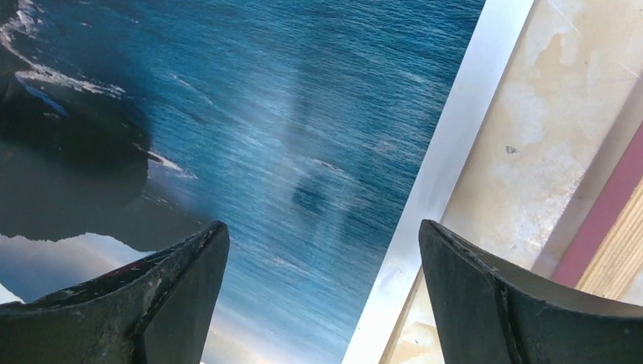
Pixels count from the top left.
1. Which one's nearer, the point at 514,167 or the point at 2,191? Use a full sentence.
Between the point at 2,191 and the point at 514,167, the nearer to the camera turns out to be the point at 514,167.
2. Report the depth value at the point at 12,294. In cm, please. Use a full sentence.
From the look of it, the point at 12,294 is 26.9 cm from the camera.
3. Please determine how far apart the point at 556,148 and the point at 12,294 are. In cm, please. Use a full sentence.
The distance separating the point at 556,148 and the point at 12,294 is roughly 35.9 cm.
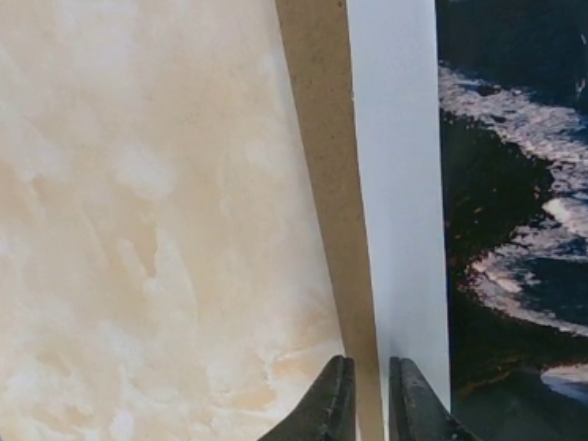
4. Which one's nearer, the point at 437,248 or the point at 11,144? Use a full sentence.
Between the point at 11,144 and the point at 437,248, the nearer to the camera turns out to be the point at 437,248.
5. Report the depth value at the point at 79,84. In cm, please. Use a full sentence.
From the look of it, the point at 79,84 is 16.8 cm from the camera.
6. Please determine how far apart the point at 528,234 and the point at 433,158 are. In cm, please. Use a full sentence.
The distance separating the point at 528,234 and the point at 433,158 is roughly 2.3 cm.
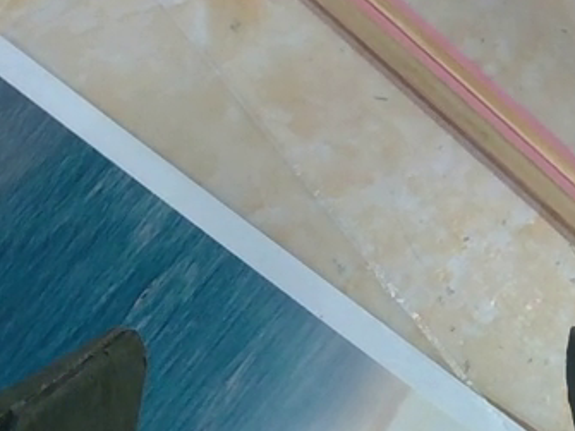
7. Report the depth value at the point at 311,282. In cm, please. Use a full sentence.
From the look of it, the point at 311,282 is 36.3 cm from the camera.
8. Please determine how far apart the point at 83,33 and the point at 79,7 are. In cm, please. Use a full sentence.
The distance separating the point at 83,33 and the point at 79,7 is roughly 1.4 cm.
